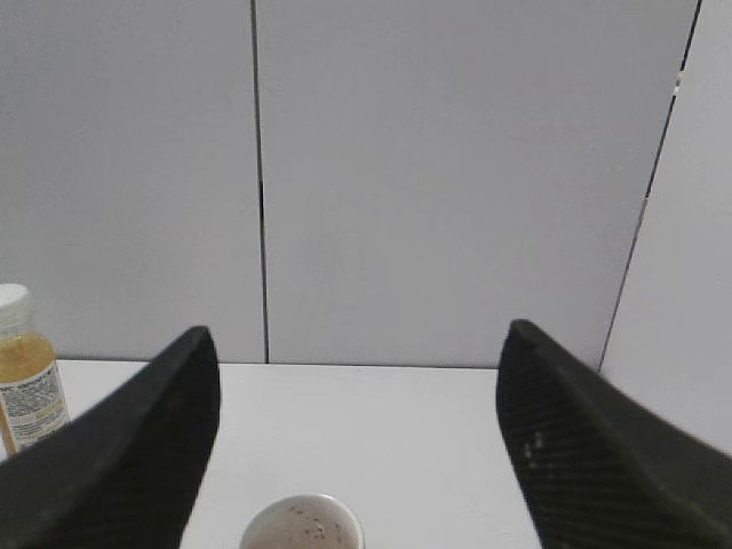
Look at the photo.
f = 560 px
[request] tool tip to the bottle, in tool frame
Use centimetres.
[reply] left: 25.8, down: 22.9 and forward: 26.6
